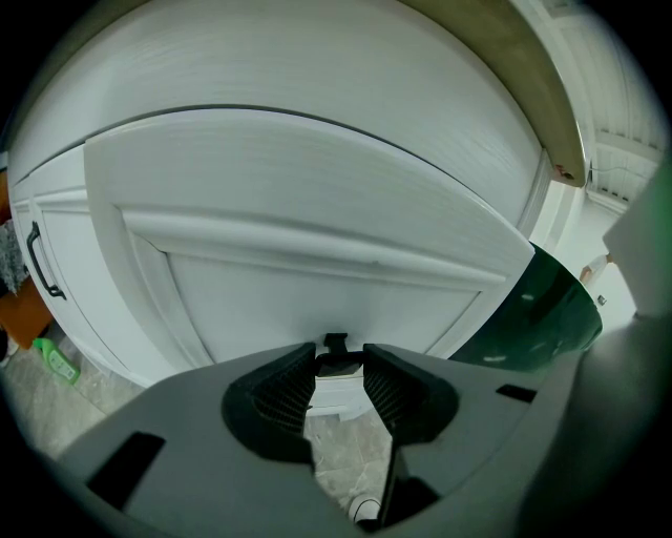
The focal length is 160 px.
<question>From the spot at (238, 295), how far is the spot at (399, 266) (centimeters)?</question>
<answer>They're about 8.8 cm apart.</answer>
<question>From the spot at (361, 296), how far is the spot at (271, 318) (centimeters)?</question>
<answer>They're about 5.8 cm apart.</answer>
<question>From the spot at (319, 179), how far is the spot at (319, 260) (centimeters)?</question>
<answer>They're about 3.4 cm apart.</answer>
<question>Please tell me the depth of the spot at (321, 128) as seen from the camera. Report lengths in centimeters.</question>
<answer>It's 4.0 cm away.</answer>
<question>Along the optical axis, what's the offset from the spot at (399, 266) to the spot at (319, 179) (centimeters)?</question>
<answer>I'd say -2.9 cm.</answer>
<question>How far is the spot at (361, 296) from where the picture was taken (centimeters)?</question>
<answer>Approximately 9.2 cm.</answer>
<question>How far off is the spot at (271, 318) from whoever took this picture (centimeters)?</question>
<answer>Its depth is about 9.2 cm.</answer>
